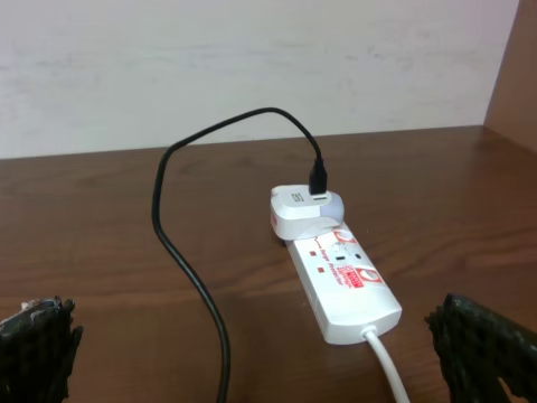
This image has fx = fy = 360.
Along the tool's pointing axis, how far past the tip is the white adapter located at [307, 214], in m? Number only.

0.232

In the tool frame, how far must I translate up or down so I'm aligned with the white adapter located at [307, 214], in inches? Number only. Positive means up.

-3.2

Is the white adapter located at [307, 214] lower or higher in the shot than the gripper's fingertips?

higher

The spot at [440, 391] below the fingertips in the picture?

yes

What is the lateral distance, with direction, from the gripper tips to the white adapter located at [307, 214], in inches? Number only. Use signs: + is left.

-2.1

